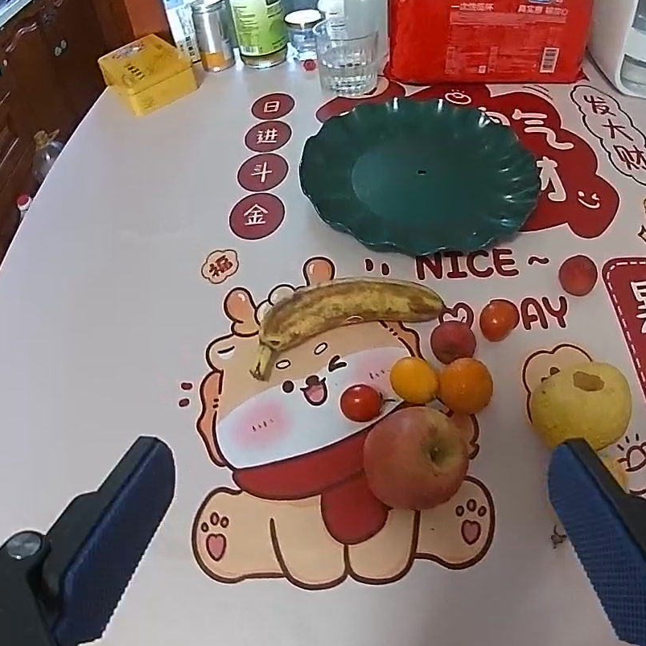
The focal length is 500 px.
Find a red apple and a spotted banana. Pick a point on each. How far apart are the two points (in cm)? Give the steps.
Red apple: at (417, 457), depth ≈ 28.2 cm
Spotted banana: at (347, 313), depth ≈ 37.8 cm
Offset across the image ≈ 9.4 cm
Depth offset = 37.8 − 28.2 = 9.6 cm
Total distance = √(offset across the image² + depth offset²) = √(9.4² + 9.6²) = 13.4 cm
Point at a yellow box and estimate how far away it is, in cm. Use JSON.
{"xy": [146, 73], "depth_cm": 58.6}
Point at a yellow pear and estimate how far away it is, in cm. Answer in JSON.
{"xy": [582, 401], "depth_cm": 29.2}
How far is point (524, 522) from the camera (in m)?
0.304
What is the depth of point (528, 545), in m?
0.295
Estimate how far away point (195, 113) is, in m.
0.596
